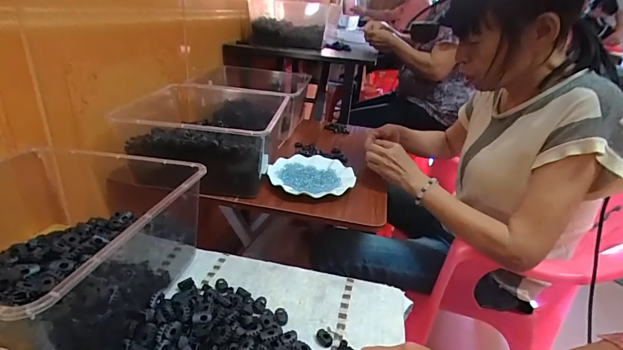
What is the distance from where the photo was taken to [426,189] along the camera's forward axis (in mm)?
694

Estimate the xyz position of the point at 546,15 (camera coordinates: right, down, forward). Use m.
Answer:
(0.359, -0.243, 0.539)

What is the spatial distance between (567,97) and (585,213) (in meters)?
0.241

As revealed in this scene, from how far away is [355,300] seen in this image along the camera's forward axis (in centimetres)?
50.1

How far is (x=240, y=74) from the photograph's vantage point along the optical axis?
1154 millimetres

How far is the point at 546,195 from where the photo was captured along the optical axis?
0.560 m

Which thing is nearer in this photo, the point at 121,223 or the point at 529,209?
the point at 121,223

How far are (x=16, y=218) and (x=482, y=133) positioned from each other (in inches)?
35.38

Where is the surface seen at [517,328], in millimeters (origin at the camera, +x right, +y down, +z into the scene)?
(447, 334, 764)

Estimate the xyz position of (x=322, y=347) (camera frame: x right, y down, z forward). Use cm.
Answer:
(1.4, 20.8, 42.6)

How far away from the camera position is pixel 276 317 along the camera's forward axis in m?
0.456

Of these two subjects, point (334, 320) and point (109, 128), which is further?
point (109, 128)

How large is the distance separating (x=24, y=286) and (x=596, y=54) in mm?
858

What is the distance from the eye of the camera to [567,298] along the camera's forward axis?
0.760 m

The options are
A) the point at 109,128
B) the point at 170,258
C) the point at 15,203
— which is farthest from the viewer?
the point at 109,128

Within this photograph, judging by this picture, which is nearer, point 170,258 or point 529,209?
point 170,258

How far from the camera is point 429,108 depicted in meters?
1.214

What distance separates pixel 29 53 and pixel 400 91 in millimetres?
1119

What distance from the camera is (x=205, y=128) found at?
594mm

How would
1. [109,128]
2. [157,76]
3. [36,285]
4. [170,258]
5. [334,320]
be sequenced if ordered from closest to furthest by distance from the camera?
[36,285] < [334,320] < [170,258] < [109,128] < [157,76]

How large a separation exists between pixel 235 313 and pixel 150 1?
1005 mm

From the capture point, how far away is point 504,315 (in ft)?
2.484

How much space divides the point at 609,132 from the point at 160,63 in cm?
90.6
